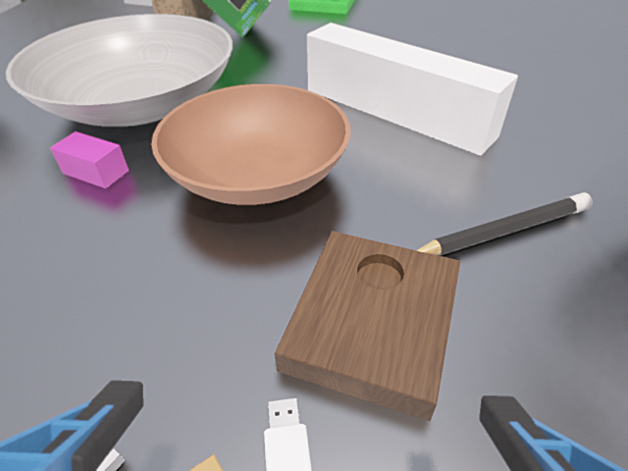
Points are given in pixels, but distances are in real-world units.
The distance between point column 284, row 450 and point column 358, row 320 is 6.3cm.
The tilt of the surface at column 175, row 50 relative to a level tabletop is 43°.
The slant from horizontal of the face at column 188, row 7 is 90°.
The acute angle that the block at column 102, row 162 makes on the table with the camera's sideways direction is 26°.
